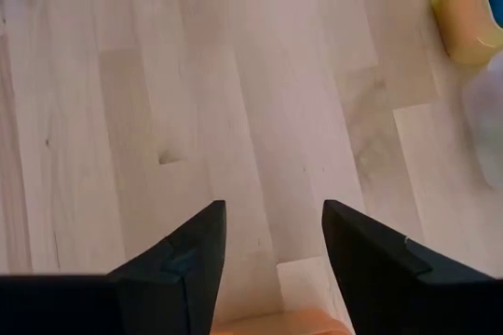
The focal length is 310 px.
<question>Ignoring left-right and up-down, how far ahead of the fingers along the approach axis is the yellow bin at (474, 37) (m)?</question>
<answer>0.186 m</answer>
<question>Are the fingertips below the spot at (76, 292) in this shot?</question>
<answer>no</answer>
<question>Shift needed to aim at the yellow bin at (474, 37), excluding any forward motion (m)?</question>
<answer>0.183 m right; 0.071 m up</answer>
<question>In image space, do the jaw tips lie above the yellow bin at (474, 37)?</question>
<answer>no</answer>
